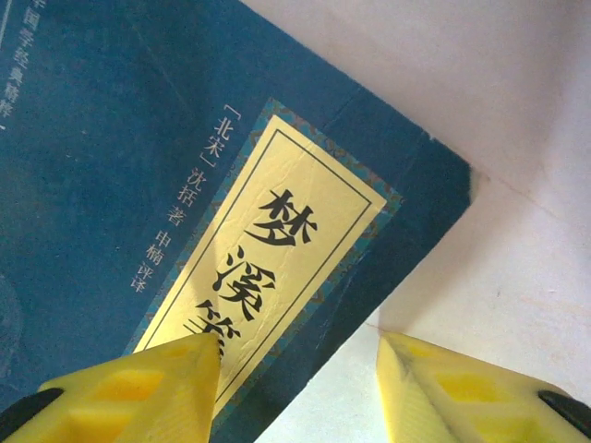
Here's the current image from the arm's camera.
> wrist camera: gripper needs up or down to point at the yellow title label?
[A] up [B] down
[A]
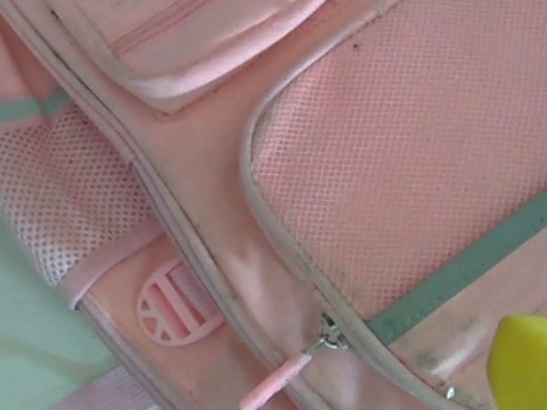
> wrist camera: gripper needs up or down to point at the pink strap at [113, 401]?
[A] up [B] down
[B]
